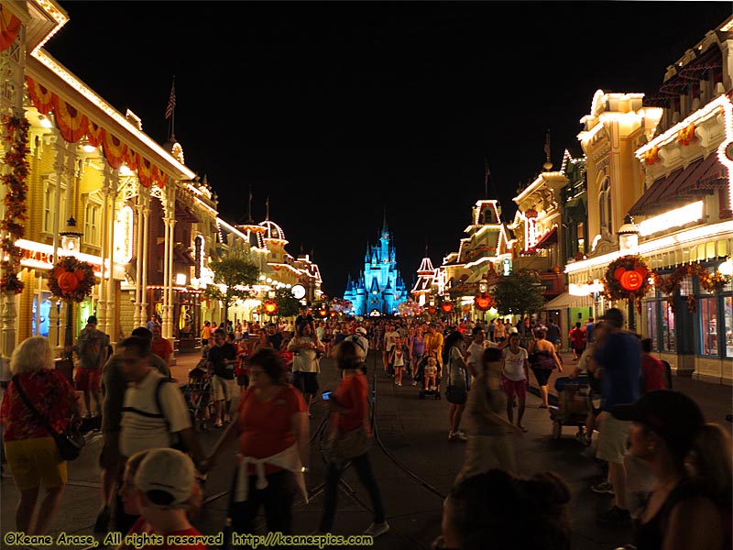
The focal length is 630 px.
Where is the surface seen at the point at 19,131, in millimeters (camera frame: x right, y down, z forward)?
(-6591, -2725, 12047)

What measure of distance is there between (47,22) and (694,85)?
17742 millimetres

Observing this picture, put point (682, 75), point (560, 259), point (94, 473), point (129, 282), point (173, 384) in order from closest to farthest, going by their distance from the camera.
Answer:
point (173, 384) → point (94, 473) → point (682, 75) → point (129, 282) → point (560, 259)

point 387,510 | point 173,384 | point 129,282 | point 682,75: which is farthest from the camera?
point 129,282

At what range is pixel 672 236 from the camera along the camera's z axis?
1944 centimetres

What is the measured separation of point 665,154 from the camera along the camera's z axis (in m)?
21.3

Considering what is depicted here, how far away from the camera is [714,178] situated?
16578mm

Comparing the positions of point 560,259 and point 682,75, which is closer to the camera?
point 682,75

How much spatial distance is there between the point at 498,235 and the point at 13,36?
54.6 meters

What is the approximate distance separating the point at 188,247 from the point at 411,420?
25871mm

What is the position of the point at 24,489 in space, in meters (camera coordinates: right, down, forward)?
(-2.77, 1.74, 5.13)

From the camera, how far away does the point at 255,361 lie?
4.88 metres

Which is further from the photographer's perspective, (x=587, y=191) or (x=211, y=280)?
(x=211, y=280)

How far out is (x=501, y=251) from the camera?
183 ft

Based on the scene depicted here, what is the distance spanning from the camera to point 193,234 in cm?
3875

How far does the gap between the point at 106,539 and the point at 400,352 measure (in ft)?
49.7

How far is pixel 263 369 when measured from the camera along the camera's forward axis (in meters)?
4.84

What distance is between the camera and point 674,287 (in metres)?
18.0

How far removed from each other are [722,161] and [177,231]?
26.9m

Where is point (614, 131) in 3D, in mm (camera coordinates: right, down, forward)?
(10344, -5984, 26453)

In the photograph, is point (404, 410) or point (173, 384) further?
point (404, 410)

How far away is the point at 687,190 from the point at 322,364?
17.1 metres

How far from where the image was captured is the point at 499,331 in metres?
25.8
